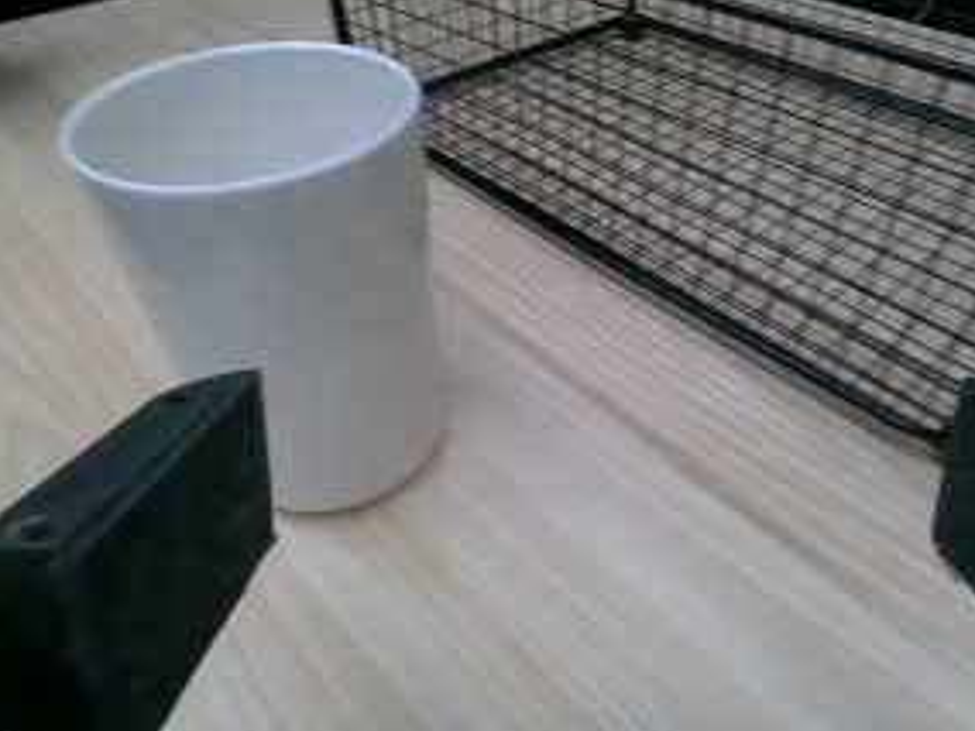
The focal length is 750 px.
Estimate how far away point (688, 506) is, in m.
0.201
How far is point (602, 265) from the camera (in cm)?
28.2
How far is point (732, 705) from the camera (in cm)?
16.3
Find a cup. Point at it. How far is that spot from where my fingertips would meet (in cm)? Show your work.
Where the fingertips would meet: pixel (585, 403), depth ≈ 11.2 cm
Cup: pixel (262, 262), depth ≈ 14.1 cm
Forward = object depth - fingertip depth = 14.1 - 11.2 = 2.9 cm
Right of the fingertips ≈ -5.9 cm
Down from the fingertips ≈ -2.5 cm
Straight-line distance = √(forward² + right² + down²) = √(2.9² + (-5.9)² + (-2.5)²) = 7.0 cm
